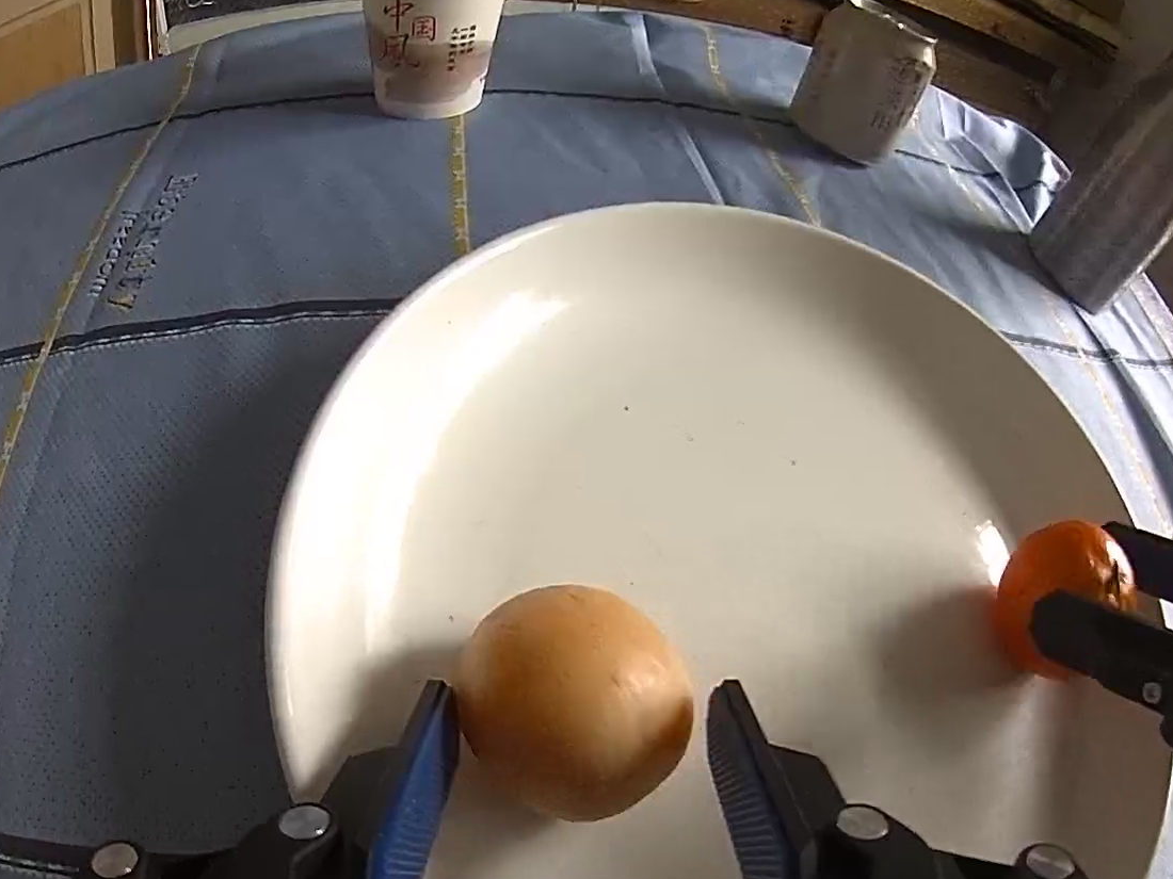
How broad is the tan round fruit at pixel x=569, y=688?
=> 4.1cm
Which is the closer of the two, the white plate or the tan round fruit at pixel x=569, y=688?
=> the tan round fruit
